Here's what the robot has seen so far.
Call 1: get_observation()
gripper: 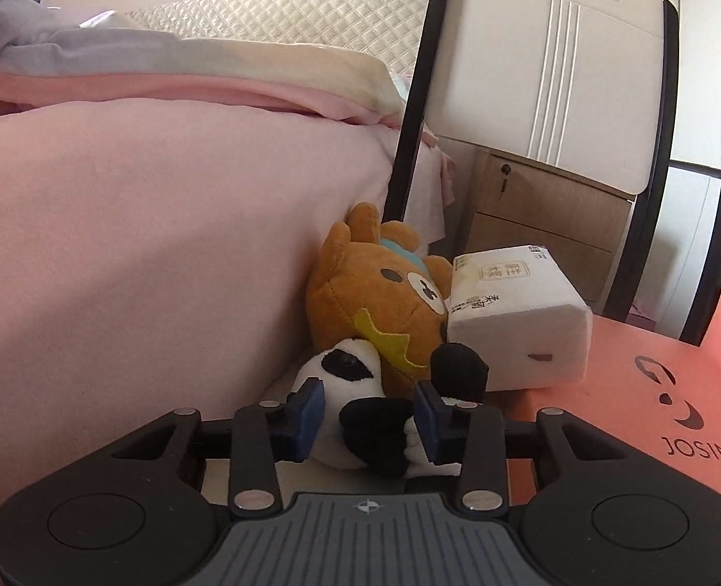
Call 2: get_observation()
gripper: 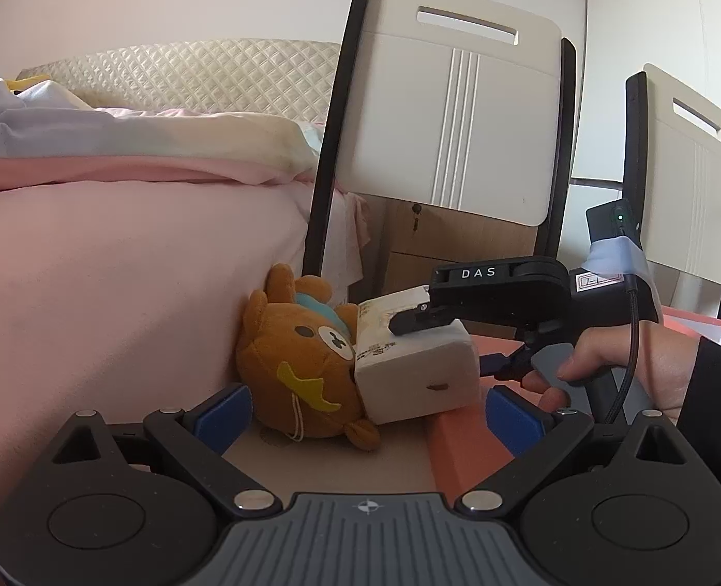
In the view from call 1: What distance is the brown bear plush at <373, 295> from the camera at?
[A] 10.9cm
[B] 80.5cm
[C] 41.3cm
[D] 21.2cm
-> D
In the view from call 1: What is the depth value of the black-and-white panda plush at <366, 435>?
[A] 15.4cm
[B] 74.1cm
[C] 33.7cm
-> A
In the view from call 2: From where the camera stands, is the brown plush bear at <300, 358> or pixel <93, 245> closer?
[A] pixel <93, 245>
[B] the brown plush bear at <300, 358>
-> A
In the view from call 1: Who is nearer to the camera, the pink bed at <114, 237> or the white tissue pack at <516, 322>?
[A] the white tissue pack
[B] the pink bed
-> B
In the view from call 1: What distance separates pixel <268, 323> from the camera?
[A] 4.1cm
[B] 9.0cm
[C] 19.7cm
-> C
